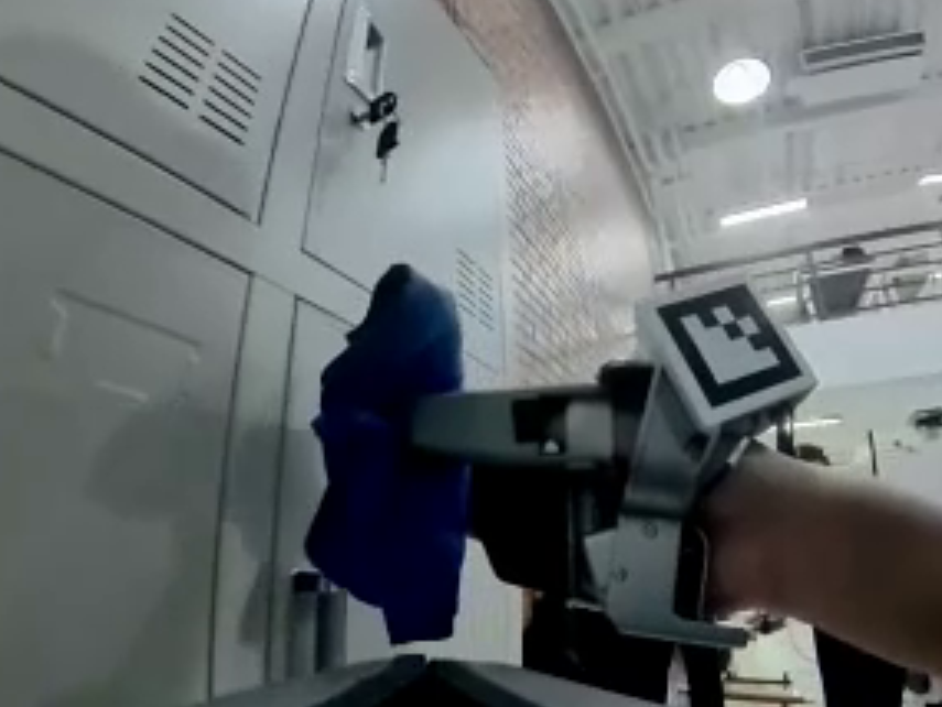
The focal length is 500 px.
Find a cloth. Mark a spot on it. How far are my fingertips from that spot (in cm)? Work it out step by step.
Where the fingertips would meet: at (460, 651), depth ≈ 11.0 cm
Cloth: at (385, 536), depth ≈ 22.0 cm
Forward = object depth - fingertip depth = 22.0 - 11.0 = 11.0 cm
Right of the fingertips ≈ -2.6 cm
Down from the fingertips ≈ -0.2 cm
Total distance = √(forward² + right² + down²) = √(11.0² + (-2.6)² + (-0.2)²) = 11.3 cm
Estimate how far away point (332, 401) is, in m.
0.220
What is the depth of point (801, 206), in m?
4.384
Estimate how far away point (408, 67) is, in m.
0.415
